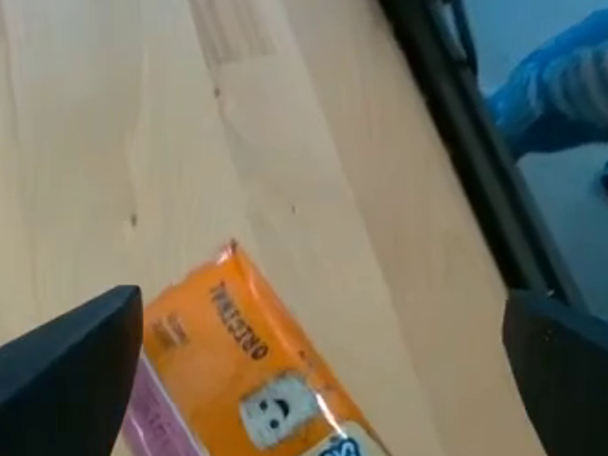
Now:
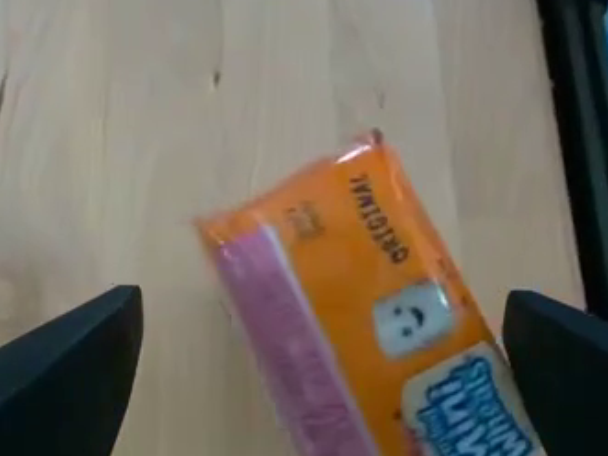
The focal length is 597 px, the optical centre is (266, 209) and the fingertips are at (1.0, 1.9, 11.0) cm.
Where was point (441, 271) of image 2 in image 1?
[302, 361]
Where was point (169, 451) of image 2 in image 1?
out of view
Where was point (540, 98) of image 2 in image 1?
[439, 163]
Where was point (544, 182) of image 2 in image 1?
[462, 238]
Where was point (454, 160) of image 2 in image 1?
[372, 241]
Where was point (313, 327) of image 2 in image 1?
[185, 432]
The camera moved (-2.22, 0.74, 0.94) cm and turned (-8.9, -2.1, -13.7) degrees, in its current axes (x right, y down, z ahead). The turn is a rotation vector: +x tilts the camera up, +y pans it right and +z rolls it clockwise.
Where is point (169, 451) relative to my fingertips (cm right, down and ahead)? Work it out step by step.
Same point in image 1: out of view, so can't triangulate
Depth ≈ 21.3 cm
Right of the camera = (x - centre x) · depth / focal length = (169 - 266) · 21.3 / 597 = -3.5 cm
Down from the camera = (y - centre y) · depth / focal length = (451 - 209) · 21.3 / 597 = 8.6 cm
Offset = (right, down, depth) - fingertips = (-3.5, 8.6, 21.3) - (1.0, 1.9, 11.0) = (-4.5, 6.7, 10.3) cm
Would the fingertips close on that exact spot? no
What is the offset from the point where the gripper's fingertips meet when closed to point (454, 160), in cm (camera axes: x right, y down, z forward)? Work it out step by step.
Same point in image 1: (372, 241)
Lens distortion: small
Corrected for the turn = (372, 241) rotated by (8.9, 2.1, 13.7) degrees = (395, 176)
Shift in x = 395 - 454 = -59 px
Pixels from centre = 395 - 266 = 129 px
Depth = (focal length · move right - pixels from centre · move ahead) / shift = (597 · (-2.22) - 129 · 0.94) / (-59) = (-1325.34 - 121.26) / (-59) = -1446.6 / (-59) = 24.5 cm
Right of the camera = (x - centre x) · depth / focal length = (454 - 266) · 24.5 / 597 = 7.7 cm
Down from the camera = (y - centre y) · depth / focal length = (160 - 209) · 24.5 / 597 = -2.0 cm
Offset = (right, down, depth) - fingertips = (7.7, -2.0, 24.5) - (1.0, 1.9, 11.0) = (6.7, -3.9, 13.5) cm
Would the fingertips close on that exact spot? no
